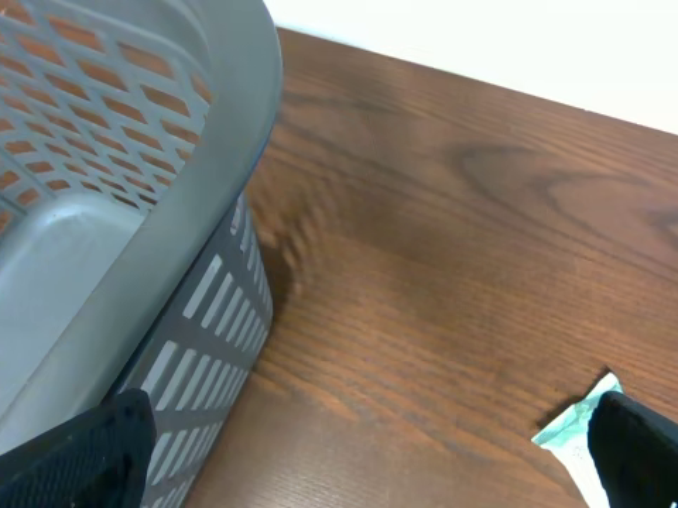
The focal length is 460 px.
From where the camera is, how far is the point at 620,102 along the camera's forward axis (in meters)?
0.436

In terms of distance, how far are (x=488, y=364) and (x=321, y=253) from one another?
0.562ft

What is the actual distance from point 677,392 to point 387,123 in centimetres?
35.0

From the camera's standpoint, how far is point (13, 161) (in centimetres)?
36.2

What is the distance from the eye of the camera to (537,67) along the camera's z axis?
437mm

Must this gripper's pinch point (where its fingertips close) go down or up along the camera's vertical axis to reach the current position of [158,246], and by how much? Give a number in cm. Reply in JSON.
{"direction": "up", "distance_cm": 3.6}

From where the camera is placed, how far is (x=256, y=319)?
324 millimetres

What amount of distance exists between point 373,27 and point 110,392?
17.61 inches

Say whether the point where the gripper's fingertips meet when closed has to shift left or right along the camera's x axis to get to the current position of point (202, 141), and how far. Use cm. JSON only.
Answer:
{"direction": "left", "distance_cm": 4.8}

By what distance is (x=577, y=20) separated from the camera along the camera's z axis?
38.0cm

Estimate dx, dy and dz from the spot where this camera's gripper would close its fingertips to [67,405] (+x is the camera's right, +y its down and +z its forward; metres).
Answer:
(-0.075, 0.005, 0.027)

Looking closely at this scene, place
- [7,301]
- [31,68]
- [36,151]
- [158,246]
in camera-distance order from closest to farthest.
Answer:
[158,246] < [31,68] < [36,151] < [7,301]

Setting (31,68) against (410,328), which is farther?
(410,328)

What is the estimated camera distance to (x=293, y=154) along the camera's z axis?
450mm

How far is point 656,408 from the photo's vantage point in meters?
0.351

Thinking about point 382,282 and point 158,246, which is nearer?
point 158,246

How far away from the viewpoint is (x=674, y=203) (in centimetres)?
41.3

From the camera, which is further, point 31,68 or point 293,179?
point 293,179

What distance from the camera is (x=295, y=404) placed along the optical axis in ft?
1.206

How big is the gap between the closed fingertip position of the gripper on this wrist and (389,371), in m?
0.287

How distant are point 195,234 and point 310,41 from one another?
0.428 metres

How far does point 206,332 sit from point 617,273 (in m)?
0.355

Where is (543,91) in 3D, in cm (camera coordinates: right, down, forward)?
(21.1, -16.9, 46.0)

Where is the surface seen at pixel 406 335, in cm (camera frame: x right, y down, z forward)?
(5.7, 6.8, 38.3)

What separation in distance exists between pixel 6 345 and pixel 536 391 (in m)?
0.432

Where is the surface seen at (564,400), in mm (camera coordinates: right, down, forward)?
(182, 118, 358)

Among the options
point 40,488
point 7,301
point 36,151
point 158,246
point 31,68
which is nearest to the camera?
point 40,488
